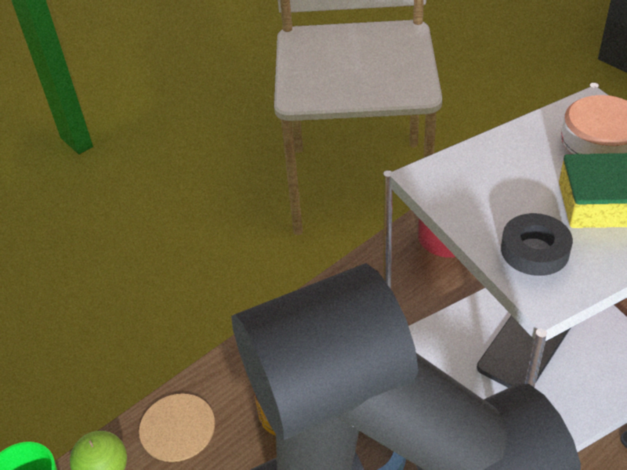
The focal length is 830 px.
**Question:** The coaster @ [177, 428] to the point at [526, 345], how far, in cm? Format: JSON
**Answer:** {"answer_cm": 45.8}

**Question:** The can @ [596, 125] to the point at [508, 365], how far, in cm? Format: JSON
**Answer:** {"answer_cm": 33.5}

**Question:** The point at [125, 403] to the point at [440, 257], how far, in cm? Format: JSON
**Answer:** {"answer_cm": 117.0}

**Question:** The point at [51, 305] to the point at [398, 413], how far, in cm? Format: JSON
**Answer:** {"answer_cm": 198.6}

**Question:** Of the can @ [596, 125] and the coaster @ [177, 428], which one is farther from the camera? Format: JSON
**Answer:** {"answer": "coaster"}

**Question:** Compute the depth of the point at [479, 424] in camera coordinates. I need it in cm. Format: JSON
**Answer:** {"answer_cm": 55.6}

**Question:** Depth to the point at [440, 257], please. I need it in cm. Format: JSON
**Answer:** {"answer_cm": 121.9}

